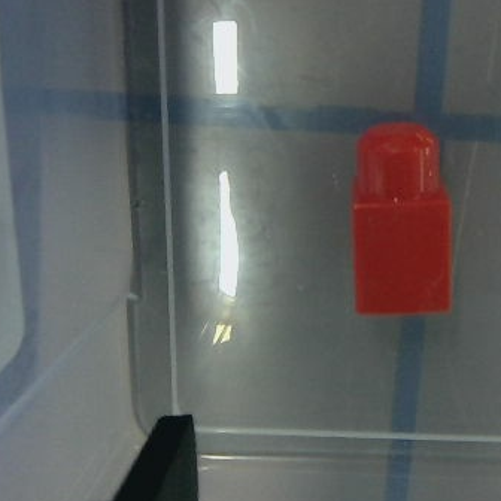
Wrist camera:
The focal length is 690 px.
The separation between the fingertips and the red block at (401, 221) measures 75 mm.
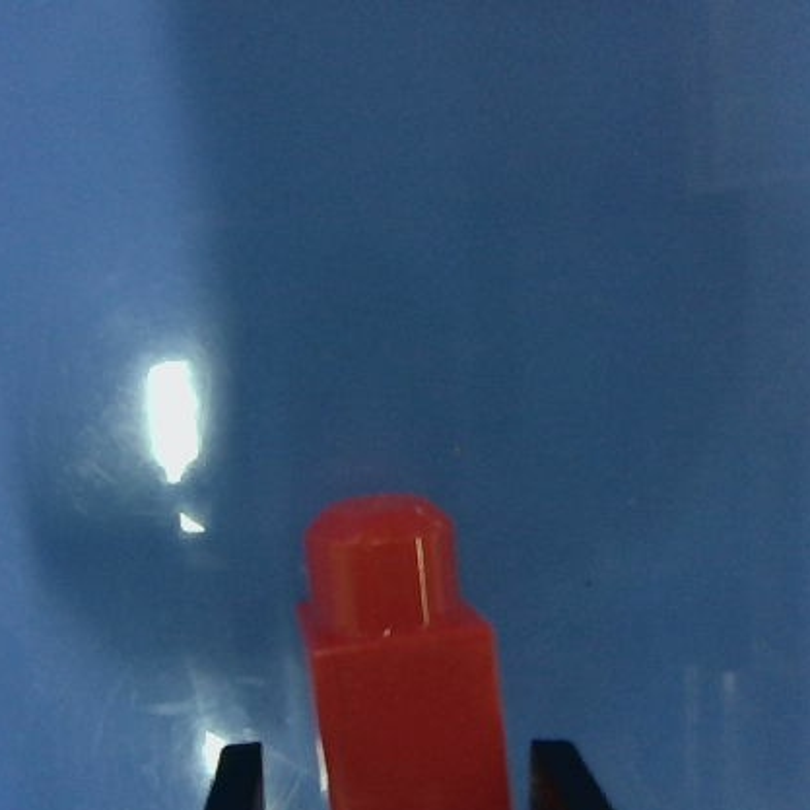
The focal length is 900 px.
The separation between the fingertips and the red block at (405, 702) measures 17 mm.
